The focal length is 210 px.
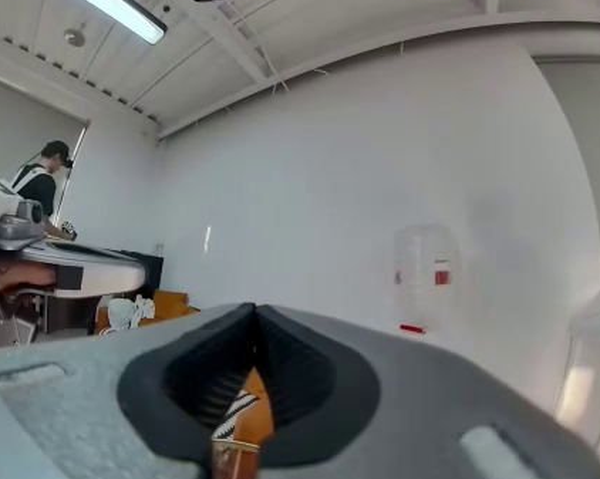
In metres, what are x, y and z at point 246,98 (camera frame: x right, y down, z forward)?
(-0.551, -1.590, 2.046)

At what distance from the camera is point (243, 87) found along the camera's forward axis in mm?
1843

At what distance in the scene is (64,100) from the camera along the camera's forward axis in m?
1.314

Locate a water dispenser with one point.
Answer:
[427, 265]

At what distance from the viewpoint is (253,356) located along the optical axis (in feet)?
0.344

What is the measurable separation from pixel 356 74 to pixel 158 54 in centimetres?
195.9

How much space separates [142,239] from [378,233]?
9.579 feet

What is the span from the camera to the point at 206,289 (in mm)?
1882

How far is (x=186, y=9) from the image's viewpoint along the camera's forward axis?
0.856 meters

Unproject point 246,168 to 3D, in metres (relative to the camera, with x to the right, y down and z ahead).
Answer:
(-0.485, -0.661, 1.878)

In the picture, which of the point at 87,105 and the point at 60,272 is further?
the point at 87,105

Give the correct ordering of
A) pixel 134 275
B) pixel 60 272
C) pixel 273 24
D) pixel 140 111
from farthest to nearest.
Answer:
1. pixel 140 111
2. pixel 273 24
3. pixel 134 275
4. pixel 60 272

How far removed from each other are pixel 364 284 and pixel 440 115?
1218 mm

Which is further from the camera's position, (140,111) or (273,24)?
(140,111)

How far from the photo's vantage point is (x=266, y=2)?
3.419 ft

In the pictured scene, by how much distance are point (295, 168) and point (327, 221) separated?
518 millimetres

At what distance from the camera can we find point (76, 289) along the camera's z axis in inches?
4.43

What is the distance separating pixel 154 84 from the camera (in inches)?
68.15
